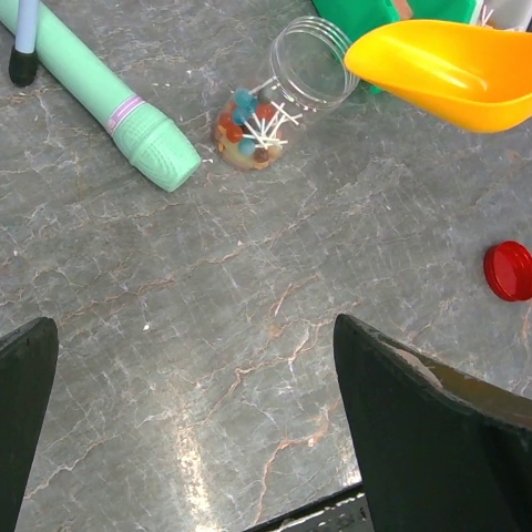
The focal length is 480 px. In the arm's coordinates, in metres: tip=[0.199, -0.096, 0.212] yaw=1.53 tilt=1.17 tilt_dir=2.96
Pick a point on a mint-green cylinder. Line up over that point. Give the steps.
Mint-green cylinder: at (98, 94)
Where the gripper would land: (99, 366)
Offset right in the image ≈ -0.016 m
Offset up in the image ≈ 0.193 m
Image right, in the arm's axes = (cos(yaw), sin(yaw)) = (cos(1.53), sin(1.53)) = (0.041, 0.999)
Image up, in the arm's axes = (-sin(yaw), cos(yaw)) = (-0.999, 0.041)
Move = offset right × image right + offset up × image up = -0.016 × (0.041, 0.999) + 0.193 × (-0.999, 0.041) = (-0.193, -0.008) m
New position = tip + move = (0.199, -0.096) + (-0.193, -0.008) = (0.006, -0.104) m
Distance to move = √((-0.193)² + (-0.008)²) = 0.193 m
Lined up to begin with (within 0.02 m)? 0.193 ≥ 0.02, so no
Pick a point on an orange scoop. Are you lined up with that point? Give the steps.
Orange scoop: at (486, 72)
Where the gripper would land: (99, 366)
Offset right in the image ≈ 0.195 m
Offset up in the image ≈ 0.165 m
Image right, in the arm's axes = (cos(yaw), sin(yaw)) = (cos(1.53), sin(1.53)) = (0.041, 0.999)
Image up, in the arm's axes = (-sin(yaw), cos(yaw)) = (-0.999, 0.041)
Move = offset right × image right + offset up × image up = 0.195 × (0.041, 0.999) + 0.165 × (-0.999, 0.041) = (-0.157, 0.202) m
New position = tip + move = (0.199, -0.096) + (-0.157, 0.202) = (0.042, 0.106) m
Distance to move = √((-0.157)² + 0.202²) = 0.256 m
Lined up (within 0.02 m)? 0.256 ≥ 0.02, so no
